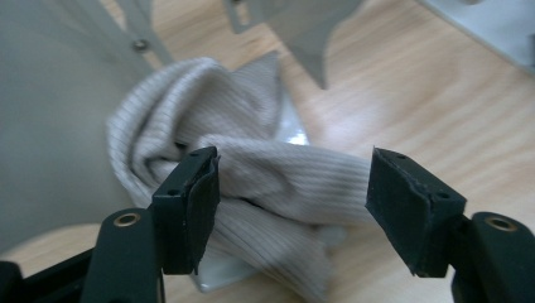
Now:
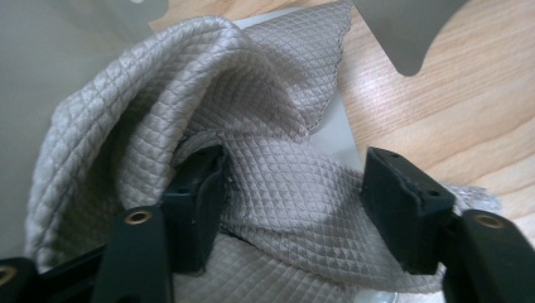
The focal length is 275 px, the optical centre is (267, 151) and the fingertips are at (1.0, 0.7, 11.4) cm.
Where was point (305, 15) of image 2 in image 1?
[250, 67]
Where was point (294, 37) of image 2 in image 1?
[248, 82]
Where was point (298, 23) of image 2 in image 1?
[247, 72]
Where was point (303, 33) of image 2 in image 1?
[253, 79]
